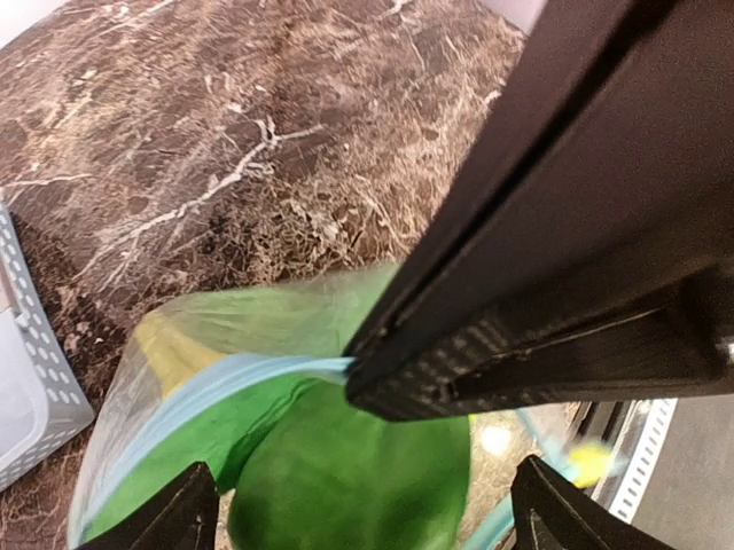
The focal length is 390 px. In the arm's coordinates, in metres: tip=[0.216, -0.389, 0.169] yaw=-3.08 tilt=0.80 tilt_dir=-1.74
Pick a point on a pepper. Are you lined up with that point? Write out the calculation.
Pepper: at (356, 469)
Going straight down, the gripper lands at: (366, 484)
Gap right in the picture ≈ -0.002 m
Gap up in the picture ≈ 0.005 m
Picture right, in the arm's axes = (cos(yaw), sin(yaw)) = (cos(-3.08), sin(-3.08)) = (-0.998, -0.062)
Picture up, in the arm's axes = (-sin(yaw), cos(yaw)) = (0.062, -0.998)
Move = gap right * picture right + gap up * picture up = -0.002 * (-0.998, -0.062) + 0.005 * (0.062, -0.998) = (0.002, -0.005) m
Target = tip + move = (0.216, -0.389) + (0.002, -0.005) = (0.218, -0.394) m
Distance to move = sqrt(0.002^2 + (-0.005)^2) = 0.005 m
Lined up (within 0.02 m)? 0.005 < 0.02, so yes
